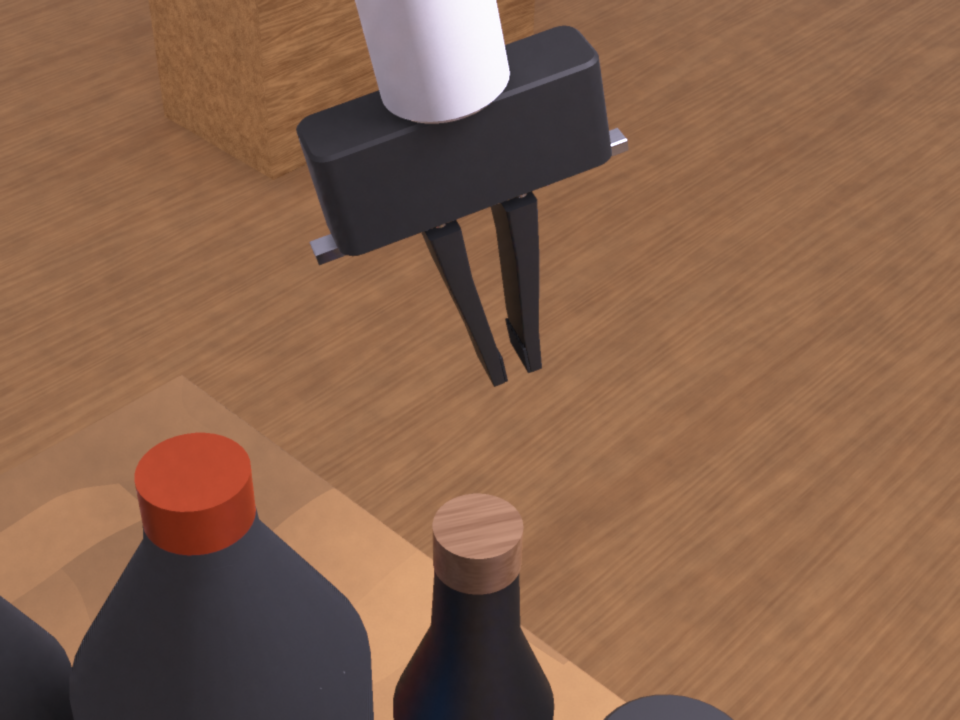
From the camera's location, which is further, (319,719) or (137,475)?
(319,719)

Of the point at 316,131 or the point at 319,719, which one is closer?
the point at 319,719

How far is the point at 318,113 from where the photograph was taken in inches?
20.80

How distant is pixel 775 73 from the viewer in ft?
9.49

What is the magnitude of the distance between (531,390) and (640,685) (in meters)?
0.55

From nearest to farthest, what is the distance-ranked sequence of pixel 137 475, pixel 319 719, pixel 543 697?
pixel 137 475
pixel 319 719
pixel 543 697

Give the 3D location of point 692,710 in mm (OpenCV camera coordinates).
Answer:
(83, 137, 554)

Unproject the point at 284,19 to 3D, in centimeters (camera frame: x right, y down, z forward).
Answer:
(-32.9, -57.3, 237.9)

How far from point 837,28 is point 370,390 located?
1.55m

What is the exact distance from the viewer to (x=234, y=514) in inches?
14.39

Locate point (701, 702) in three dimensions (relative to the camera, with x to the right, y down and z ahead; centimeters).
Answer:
(8.7, 13.5, 55.7)

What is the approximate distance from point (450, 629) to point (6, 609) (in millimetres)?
144

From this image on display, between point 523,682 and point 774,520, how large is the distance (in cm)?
144.8

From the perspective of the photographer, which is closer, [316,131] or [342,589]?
[316,131]

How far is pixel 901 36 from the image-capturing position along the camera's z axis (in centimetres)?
303.6

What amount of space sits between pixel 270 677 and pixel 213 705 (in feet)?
0.06

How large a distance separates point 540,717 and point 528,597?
4.203ft

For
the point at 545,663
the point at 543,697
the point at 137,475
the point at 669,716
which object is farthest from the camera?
the point at 545,663

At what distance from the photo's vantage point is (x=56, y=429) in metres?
2.01

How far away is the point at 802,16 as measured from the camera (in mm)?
3104

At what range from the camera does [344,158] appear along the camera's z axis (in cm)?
50.9

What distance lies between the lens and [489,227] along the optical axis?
2.43 meters

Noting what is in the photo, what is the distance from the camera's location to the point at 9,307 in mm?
2230
